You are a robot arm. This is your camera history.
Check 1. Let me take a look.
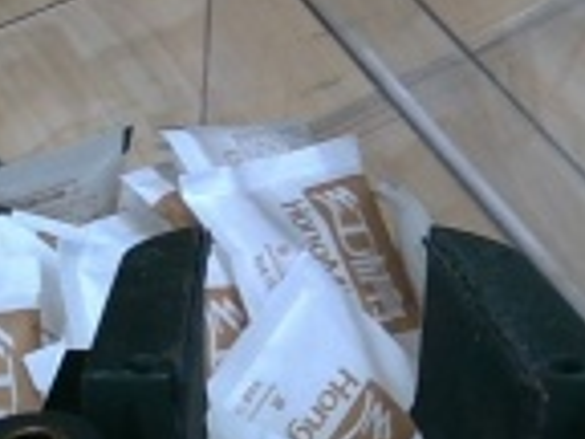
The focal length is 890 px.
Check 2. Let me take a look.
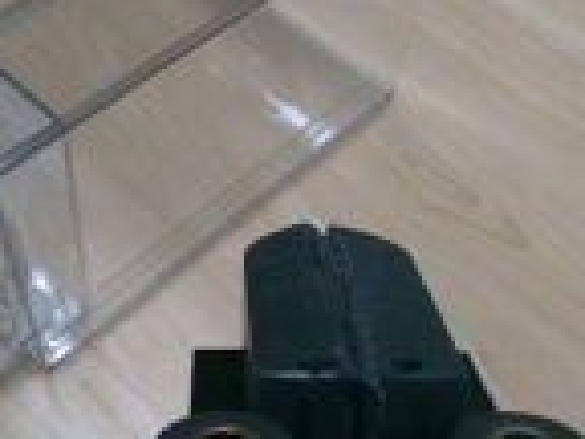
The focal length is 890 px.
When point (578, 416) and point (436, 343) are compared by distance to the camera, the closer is point (436, 343).
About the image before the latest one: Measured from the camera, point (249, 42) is 220 millimetres away.
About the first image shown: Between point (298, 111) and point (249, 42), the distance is 24 millimetres.
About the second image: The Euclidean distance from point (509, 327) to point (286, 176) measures 103 millimetres.
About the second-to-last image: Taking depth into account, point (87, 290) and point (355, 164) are 81 millimetres apart.
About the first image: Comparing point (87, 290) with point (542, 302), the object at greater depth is point (87, 290).
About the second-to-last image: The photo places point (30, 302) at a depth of 189 millimetres.
